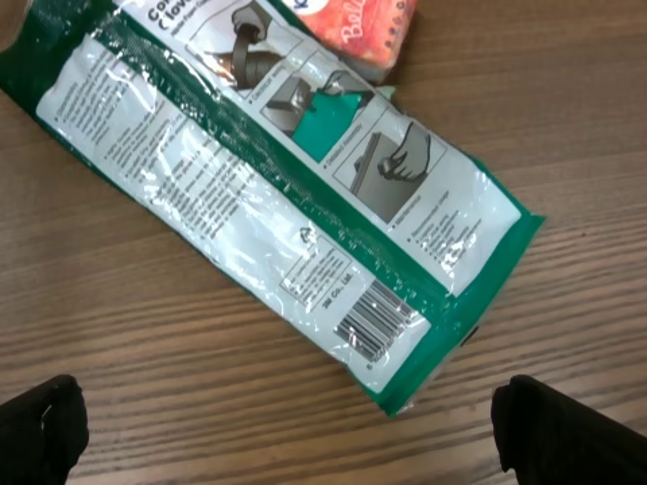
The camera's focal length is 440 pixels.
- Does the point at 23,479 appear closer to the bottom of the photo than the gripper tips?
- Yes.
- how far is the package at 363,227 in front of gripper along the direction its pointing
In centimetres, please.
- 13.5 centimetres.
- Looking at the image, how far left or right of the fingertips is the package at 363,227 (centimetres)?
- Right: 3.4 centimetres.
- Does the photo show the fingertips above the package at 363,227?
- No.
